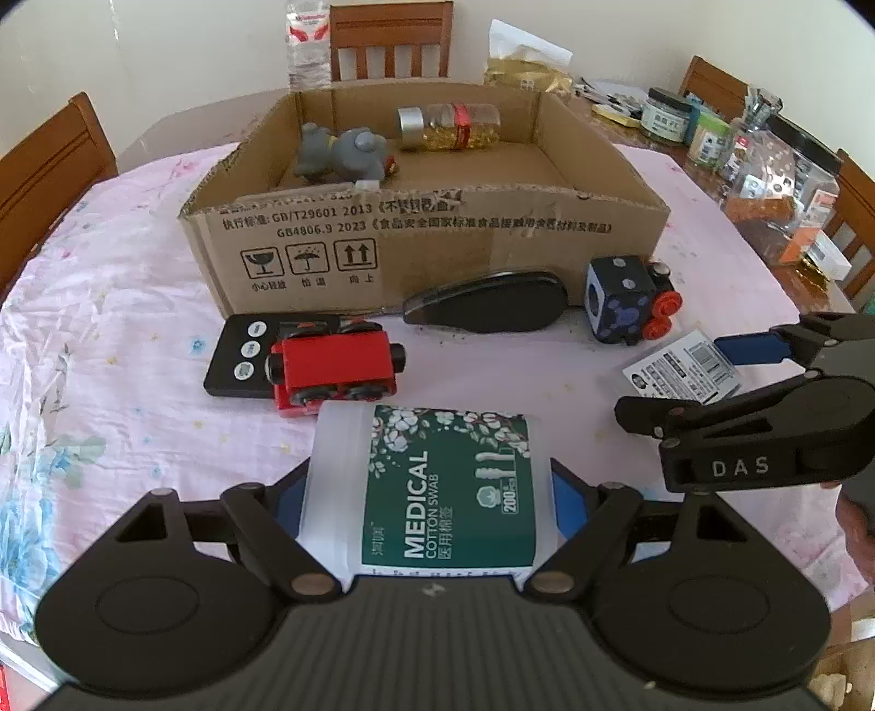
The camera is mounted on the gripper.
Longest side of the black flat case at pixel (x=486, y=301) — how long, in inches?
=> It comes to about 3.4 inches.
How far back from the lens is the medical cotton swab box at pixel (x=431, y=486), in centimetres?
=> Close to 12.2 centimetres.
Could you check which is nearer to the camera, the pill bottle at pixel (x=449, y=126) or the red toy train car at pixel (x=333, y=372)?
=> The red toy train car, I think.
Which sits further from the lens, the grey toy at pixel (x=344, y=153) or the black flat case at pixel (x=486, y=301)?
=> The grey toy is the more distant one.
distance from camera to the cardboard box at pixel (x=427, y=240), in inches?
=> Somewhere near 7.2 inches.
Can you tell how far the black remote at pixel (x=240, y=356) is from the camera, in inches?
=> I'd say 7.6 inches.
